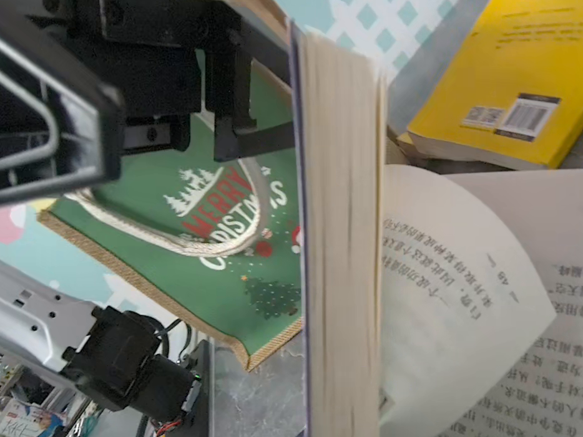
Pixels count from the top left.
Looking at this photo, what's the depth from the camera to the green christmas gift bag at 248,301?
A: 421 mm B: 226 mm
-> A
